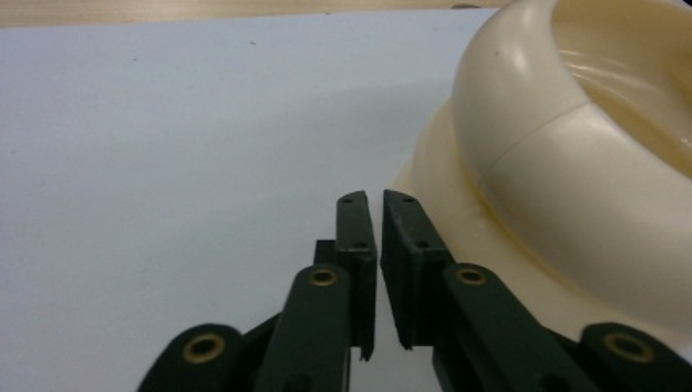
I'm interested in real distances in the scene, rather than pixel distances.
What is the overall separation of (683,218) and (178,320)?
0.463ft

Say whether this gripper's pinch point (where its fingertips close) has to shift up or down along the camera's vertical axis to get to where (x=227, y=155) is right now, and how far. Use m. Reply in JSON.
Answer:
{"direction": "up", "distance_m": 0.026}

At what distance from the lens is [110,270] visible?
13.0 cm

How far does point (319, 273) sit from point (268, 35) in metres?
0.192

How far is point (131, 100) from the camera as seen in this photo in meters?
0.172

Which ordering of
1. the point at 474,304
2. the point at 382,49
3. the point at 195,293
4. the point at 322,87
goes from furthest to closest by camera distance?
the point at 382,49 > the point at 322,87 > the point at 195,293 > the point at 474,304

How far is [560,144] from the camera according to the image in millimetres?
71

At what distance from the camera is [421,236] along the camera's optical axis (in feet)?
0.267

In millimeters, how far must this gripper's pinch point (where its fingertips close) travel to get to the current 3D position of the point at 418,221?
26

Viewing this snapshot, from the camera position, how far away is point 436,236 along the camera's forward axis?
0.081 metres

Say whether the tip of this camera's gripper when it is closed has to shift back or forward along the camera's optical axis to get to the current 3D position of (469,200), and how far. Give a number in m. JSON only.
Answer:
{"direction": "back", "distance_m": 0.028}

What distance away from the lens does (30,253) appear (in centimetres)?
12.8

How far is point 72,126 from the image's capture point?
15.8 centimetres

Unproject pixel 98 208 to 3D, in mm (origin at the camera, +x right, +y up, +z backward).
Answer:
(-99, -5, -141)

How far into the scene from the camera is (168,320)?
0.125 metres

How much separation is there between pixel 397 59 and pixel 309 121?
84 millimetres

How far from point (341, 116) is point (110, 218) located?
11.8 centimetres

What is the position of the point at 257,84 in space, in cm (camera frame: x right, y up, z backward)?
(-4.9, 6.2, -19.4)

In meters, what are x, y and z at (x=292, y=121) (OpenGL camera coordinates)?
(-0.028, 0.039, -0.185)

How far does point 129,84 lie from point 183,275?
108 mm

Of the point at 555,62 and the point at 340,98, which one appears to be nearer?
the point at 555,62

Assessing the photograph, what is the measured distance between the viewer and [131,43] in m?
0.193

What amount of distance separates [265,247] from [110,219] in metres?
0.062

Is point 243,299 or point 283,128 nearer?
point 243,299

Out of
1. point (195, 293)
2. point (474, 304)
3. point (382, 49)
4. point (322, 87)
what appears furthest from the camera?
point (382, 49)

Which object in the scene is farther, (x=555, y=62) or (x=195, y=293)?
(x=195, y=293)

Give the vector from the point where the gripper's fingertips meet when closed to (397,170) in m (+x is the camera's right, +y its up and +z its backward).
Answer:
(0.017, 0.021, -0.067)
